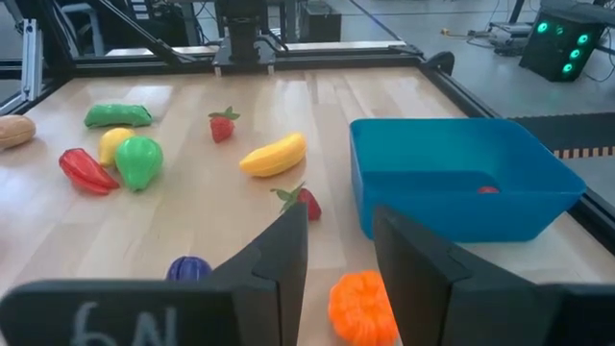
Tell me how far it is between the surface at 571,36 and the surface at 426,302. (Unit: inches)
134in
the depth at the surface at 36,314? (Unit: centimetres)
3cm
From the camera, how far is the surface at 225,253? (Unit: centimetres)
28cm
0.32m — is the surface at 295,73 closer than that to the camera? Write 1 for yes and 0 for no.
0
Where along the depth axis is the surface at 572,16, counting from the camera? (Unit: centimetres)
252cm
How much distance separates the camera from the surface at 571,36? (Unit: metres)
2.49m
